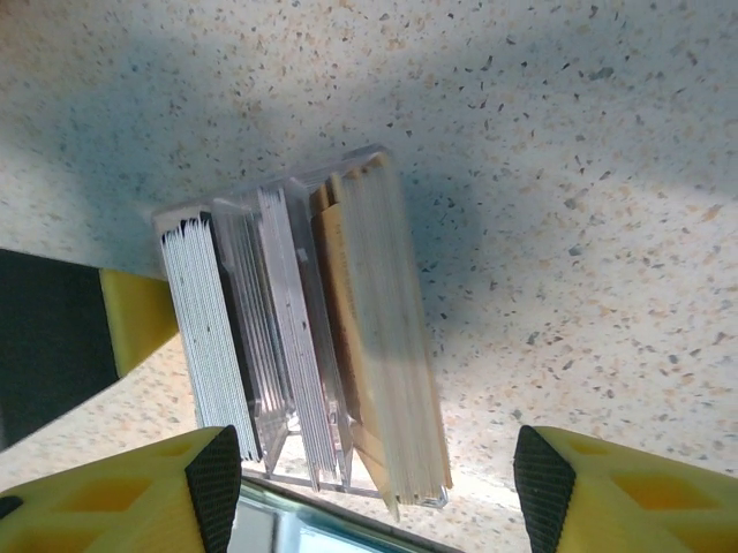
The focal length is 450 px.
What distance is the spot at (38,462) from the camera at (m)?
0.285 m

is the camera less than 0.18 m away from the credit cards seen at (381,346)
(yes/no)
yes

From the camera, how far is the spot at (51,69) (m)?
0.231 m

Is the spot at (70,21) set back farther from the camera than the spot at (355,76)? (yes/no)
yes

How much distance separates the camera from the spot at (325,69) (m)?
0.183 m

depth of the spot at (261,108)
[m]
0.196 m

Guess how far the spot at (465,292) is from the lens. [m]
0.179 m

